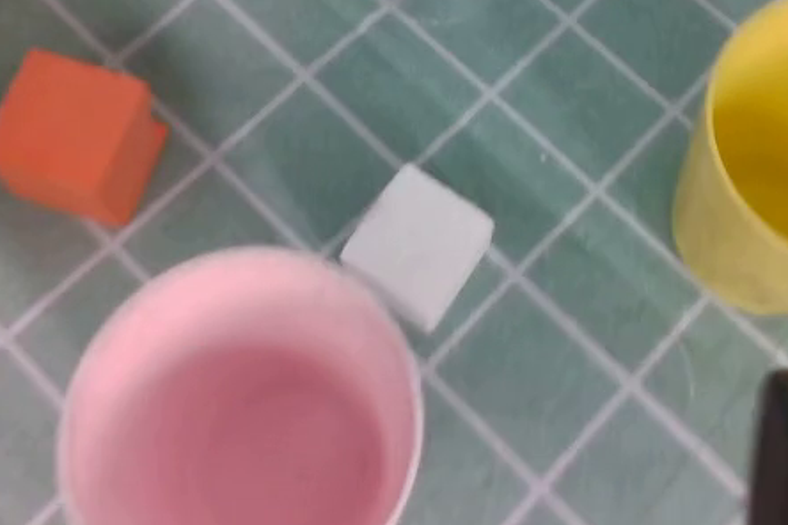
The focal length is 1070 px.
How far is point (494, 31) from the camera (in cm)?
38.5
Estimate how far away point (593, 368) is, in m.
0.34
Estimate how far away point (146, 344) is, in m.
0.27
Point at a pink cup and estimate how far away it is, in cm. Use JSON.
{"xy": [245, 421], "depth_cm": 32.4}
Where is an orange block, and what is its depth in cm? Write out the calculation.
Position in the image: (71, 144)
Opposite edges: (0, 106), (153, 167)
Apparent span = sqrt((153 - 0)^2 + (167 - 106)^2) = 165 px
Physical span ≈ 5.1 cm
Depth = focal length * physical span / apparent span = 1070 * 5.1 / 165 = 33.1 cm
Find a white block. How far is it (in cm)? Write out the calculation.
Position in the image: (423, 238)
Opposite edges: (368, 214), (465, 279)
Apparent span = sqrt((465 - 368)^2 + (279 - 214)^2) = 117 px
Physical span ≈ 3.5 cm
Depth = focal length * physical span / apparent span = 1070 * 3.5 / 117 = 32.0 cm
